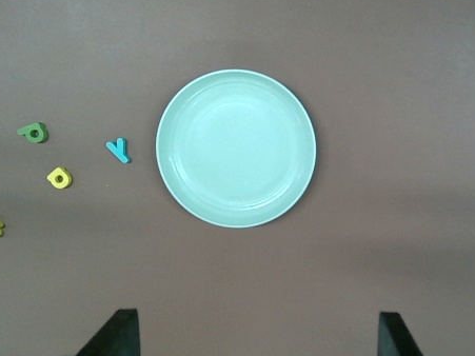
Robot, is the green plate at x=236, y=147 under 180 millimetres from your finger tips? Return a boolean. False
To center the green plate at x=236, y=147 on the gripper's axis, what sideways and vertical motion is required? Left by 54 millimetres / up by 49 millimetres
